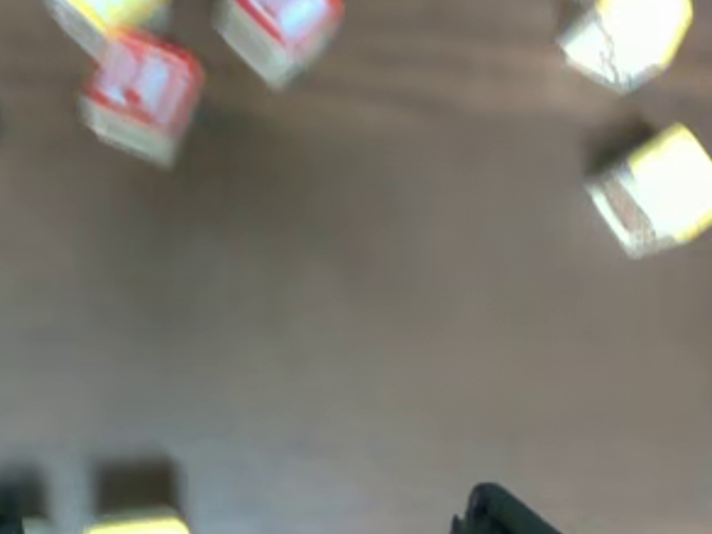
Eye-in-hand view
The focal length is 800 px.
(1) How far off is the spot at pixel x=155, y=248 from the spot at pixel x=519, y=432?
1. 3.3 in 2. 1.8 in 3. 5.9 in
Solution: 3. 5.9 in
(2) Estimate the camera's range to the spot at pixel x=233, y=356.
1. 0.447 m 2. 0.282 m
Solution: 2. 0.282 m
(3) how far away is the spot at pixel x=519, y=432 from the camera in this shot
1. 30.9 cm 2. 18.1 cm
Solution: 1. 30.9 cm
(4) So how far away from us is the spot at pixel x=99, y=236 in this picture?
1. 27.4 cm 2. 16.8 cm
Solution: 1. 27.4 cm
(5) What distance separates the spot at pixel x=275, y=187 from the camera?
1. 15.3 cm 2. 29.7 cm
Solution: 2. 29.7 cm
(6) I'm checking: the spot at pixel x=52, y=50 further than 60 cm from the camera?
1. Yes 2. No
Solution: 2. No
